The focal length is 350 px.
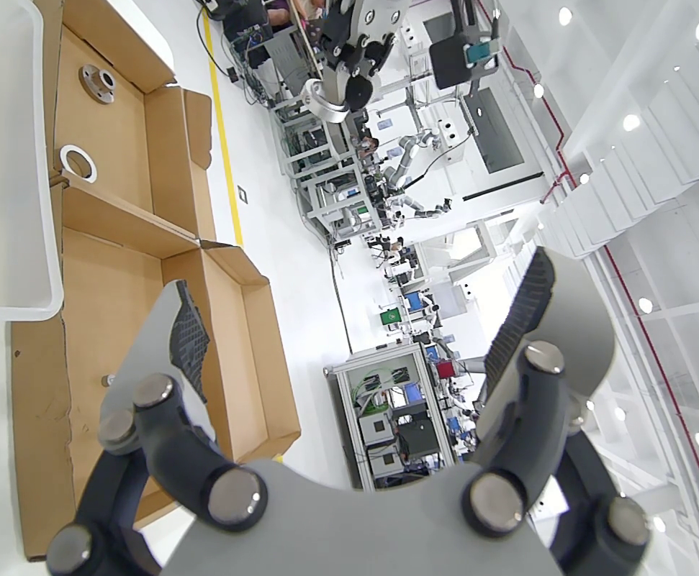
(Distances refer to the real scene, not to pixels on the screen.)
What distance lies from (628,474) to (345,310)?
230.77 inches

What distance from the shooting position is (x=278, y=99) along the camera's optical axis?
4.036 meters

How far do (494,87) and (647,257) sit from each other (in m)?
3.671

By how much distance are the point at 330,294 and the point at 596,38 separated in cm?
418.3

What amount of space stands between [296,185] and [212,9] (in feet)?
5.762

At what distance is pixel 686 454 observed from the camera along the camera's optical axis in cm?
443.7

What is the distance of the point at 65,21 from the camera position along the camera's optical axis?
0.445m

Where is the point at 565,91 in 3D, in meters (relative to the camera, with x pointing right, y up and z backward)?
(2.844, 2.607, -4.120)

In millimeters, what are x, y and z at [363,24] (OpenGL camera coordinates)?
(9, 221, -269)

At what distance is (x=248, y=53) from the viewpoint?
128.34 inches

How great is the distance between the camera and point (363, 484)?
292.8 centimetres

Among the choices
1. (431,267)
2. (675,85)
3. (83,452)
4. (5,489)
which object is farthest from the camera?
(431,267)

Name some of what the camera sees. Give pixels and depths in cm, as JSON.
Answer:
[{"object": "flange", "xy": [96, 78], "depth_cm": 47.5}]

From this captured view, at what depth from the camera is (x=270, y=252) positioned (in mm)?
2745

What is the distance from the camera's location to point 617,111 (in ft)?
11.381

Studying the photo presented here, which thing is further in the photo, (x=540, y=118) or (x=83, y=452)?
(x=540, y=118)

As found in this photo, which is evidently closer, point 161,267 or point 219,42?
point 161,267

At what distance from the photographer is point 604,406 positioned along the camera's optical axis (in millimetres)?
5940
